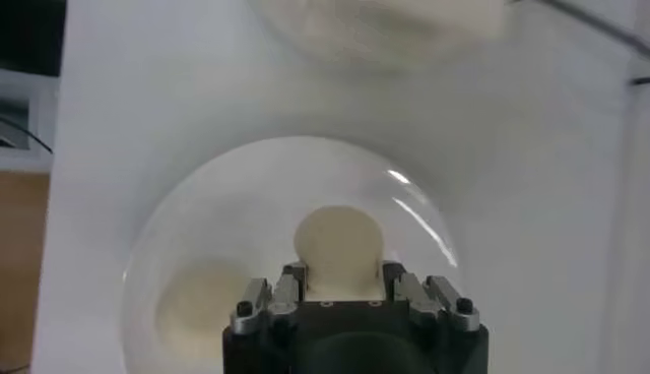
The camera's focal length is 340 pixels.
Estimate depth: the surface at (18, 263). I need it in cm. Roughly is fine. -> That's 95 cm.
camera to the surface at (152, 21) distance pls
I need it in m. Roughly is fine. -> About 0.30 m from the camera.
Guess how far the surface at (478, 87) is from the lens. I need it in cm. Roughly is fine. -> Its depth is about 35 cm.
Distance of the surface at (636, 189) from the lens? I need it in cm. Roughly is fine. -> Around 38 cm.
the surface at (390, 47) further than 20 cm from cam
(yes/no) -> yes
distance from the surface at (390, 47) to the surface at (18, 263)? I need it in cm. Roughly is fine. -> Estimated: 118 cm.
